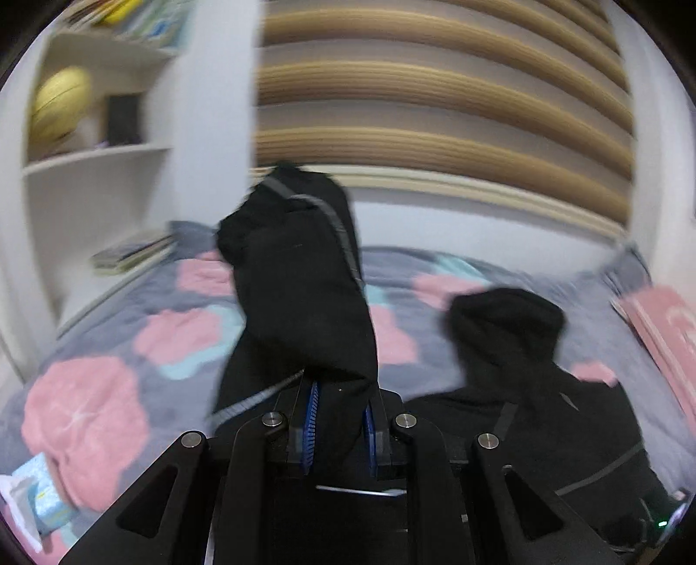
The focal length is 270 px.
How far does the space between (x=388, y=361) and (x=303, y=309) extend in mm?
324

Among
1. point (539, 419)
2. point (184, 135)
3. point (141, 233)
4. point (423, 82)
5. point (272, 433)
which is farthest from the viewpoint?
point (141, 233)

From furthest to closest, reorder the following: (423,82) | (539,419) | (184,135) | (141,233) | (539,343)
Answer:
(141,233), (184,135), (423,82), (539,343), (539,419)

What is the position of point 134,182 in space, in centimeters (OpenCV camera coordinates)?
(-74.4, -39.6, 67.1)

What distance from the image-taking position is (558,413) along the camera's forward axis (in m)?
0.273

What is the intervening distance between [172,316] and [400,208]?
61.4 cm

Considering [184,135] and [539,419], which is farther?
[184,135]

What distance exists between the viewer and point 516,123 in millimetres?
506

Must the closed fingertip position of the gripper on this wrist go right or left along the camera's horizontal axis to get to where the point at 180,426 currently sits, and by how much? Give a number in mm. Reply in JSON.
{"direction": "left", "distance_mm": 195}

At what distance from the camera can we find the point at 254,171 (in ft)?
2.105

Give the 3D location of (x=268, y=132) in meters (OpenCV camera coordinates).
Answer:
(-0.198, -0.426, 0.593)

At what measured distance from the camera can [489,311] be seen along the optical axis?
43.6 cm

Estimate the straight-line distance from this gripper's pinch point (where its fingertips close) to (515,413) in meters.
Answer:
0.307

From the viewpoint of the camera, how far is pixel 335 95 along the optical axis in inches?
21.14

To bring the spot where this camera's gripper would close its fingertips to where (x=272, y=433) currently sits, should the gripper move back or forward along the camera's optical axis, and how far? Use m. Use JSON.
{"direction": "back", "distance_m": 0.065}

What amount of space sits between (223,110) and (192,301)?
21.29 inches

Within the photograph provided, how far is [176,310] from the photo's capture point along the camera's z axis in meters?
0.497

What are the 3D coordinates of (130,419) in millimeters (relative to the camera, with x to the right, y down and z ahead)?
(-279, 164, 238)

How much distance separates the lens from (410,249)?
2.363 ft

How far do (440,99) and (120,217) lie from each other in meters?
1.061

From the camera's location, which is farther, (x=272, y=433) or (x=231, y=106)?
(x=231, y=106)

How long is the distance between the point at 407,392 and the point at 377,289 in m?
0.285

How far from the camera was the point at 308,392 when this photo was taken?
0.286 feet

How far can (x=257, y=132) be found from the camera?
59.5 cm

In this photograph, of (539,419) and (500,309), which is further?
(500,309)

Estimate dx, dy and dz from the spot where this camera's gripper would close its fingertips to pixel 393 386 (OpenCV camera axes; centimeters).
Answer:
(7.0, 9.7, 23.4)

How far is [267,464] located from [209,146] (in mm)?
827
